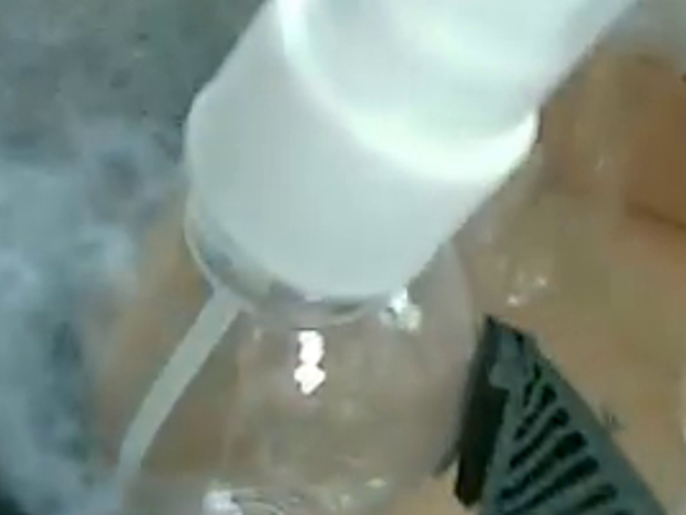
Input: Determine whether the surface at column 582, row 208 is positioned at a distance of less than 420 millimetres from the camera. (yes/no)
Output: yes
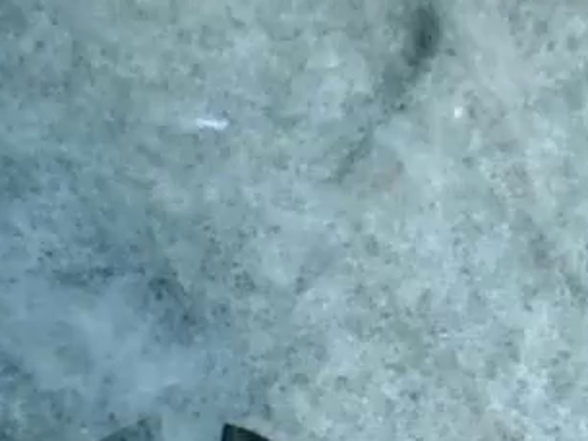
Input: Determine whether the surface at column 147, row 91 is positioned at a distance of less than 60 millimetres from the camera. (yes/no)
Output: no
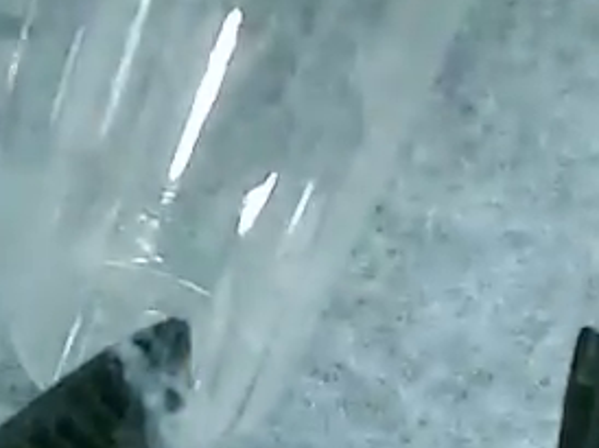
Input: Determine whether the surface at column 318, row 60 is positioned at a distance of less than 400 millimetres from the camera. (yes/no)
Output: yes
